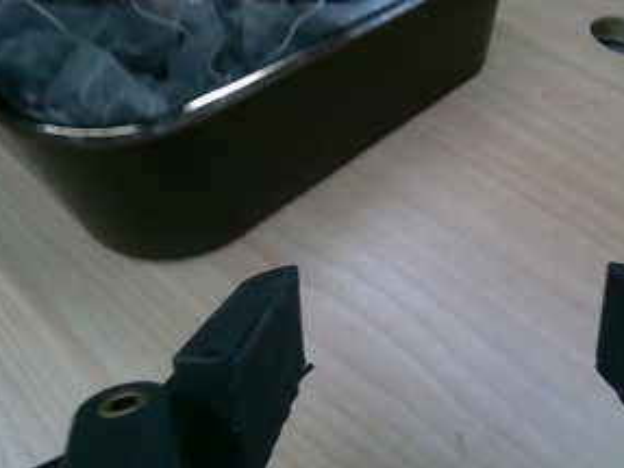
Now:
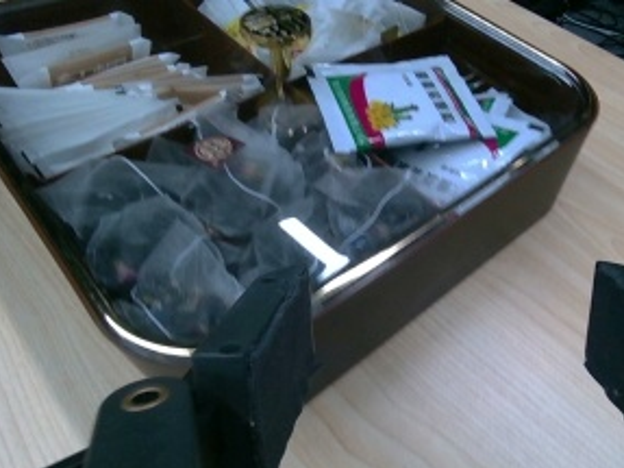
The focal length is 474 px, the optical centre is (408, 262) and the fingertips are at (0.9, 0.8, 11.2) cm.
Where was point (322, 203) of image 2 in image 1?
[234, 31]
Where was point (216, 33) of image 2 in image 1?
out of view
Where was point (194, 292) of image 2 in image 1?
[104, 104]
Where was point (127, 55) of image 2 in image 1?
out of view
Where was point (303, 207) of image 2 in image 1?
[215, 35]
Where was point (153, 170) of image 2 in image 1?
[57, 8]
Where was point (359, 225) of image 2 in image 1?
[272, 48]
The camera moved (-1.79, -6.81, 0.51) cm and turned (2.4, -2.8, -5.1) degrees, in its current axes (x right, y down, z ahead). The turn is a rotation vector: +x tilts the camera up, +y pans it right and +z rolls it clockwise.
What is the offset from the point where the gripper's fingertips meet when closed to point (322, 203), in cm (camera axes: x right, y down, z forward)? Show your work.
In image 1: (234, 31)
Lens distortion: small
With the camera's turn undone = (234, 31) rotated by (-2.4, 2.8, 5.1) degrees = (282, 45)
Disparity in y = 45 - 203 = -158 px
Pixels from centre = 45 - 262 = -217 px
Depth = (focal length × move down - pixels from centre × move ahead) / disparity = (474 × (-6.81) - (-217) × 0.51) / (-158) = (-3227.94 - (-110.67)) / (-158) = -3117.27 / (-158) = 19.7 cm
Right of the camera = (x - centre x) × depth / focal length = (322 - 408) × 19.7 / 474 = -3.6 cm
Down from the camera = (y - centre y) × depth / focal length = (203 - 262) × 19.7 / 474 = -2.5 cm
Offset = (right, down, depth) - fingertips = (-3.6, -2.5, 19.7) - (0.9, 0.8, 11.2) = (-4.5, -3.3, 8.5) cm
Would closing now pinch that exact spot? no
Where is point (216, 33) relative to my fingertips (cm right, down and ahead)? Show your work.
In image 1: out of view, so can't triangulate
Estimated depth ≈ 27.5 cm
Right of the camera ≈ -11.3 cm
Down from the camera ≈ -13.4 cm
Offset = (right, down, depth) - fingertips = (-11.3, -13.4, 27.5) - (0.9, 0.8, 11.2) = (-12.2, -14.2, 16.3) cm
Would closing now pinch that exact spot? no
